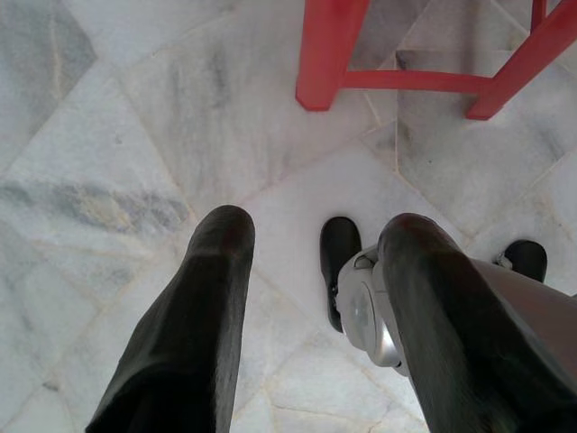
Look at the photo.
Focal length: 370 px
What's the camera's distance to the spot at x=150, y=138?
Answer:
660 mm
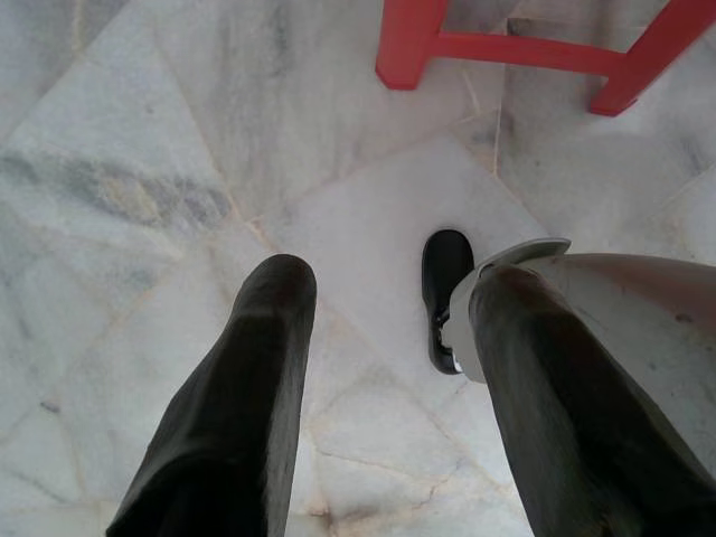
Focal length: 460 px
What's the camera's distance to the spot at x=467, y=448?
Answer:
649 mm
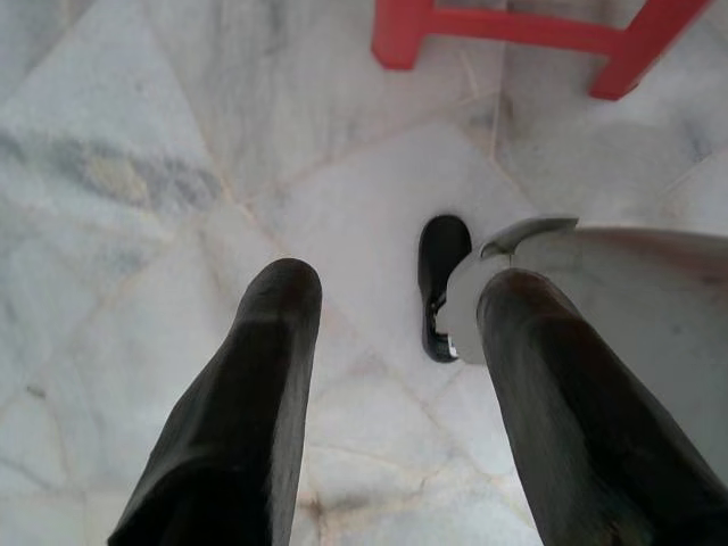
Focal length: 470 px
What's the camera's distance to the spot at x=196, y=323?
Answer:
667 mm
